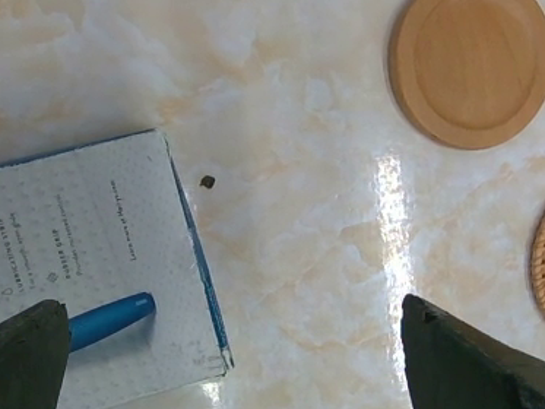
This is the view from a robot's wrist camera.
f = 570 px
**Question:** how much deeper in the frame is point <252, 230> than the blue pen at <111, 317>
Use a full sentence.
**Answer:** From the camera, point <252, 230> is more distant than the blue pen at <111, 317> by 1.9 inches.

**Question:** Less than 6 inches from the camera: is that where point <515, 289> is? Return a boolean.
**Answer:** false

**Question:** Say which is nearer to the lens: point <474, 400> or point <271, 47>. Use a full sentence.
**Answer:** Of the two, point <474, 400> and point <271, 47>, the one nearest the camera is point <474, 400>.

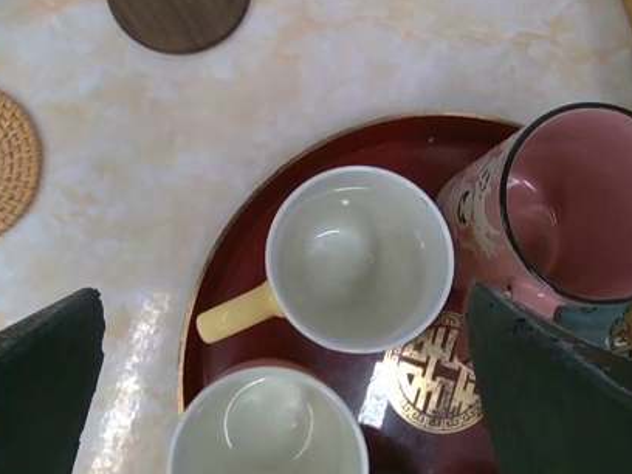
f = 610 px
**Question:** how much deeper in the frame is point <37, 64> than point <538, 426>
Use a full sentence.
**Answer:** From the camera, point <37, 64> is more distant than point <538, 426> by 10.0 inches.

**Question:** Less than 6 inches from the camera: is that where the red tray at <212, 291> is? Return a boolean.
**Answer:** false

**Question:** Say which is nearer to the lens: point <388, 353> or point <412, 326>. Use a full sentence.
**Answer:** Of the two, point <388, 353> and point <412, 326>, the one nearest the camera is point <412, 326>.

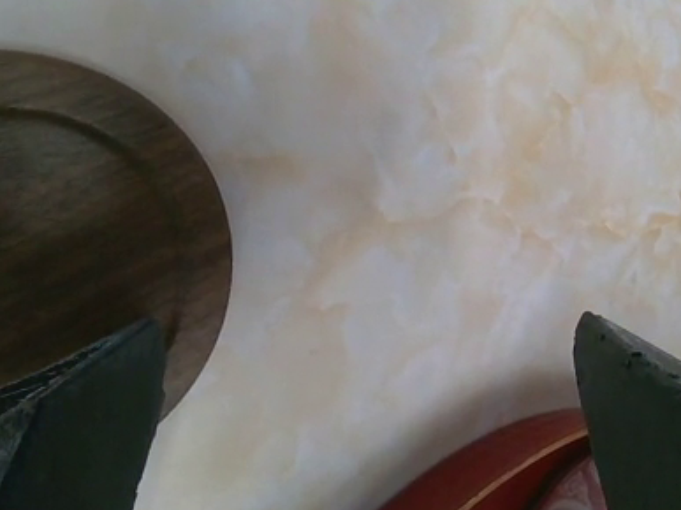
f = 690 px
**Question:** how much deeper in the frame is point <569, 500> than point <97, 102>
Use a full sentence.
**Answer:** From the camera, point <569, 500> is more distant than point <97, 102> by 4.1 inches.

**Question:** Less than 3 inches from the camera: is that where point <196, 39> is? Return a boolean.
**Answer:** false

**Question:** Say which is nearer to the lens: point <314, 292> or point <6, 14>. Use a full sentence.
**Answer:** Of the two, point <314, 292> and point <6, 14>, the one nearest the camera is point <6, 14>.

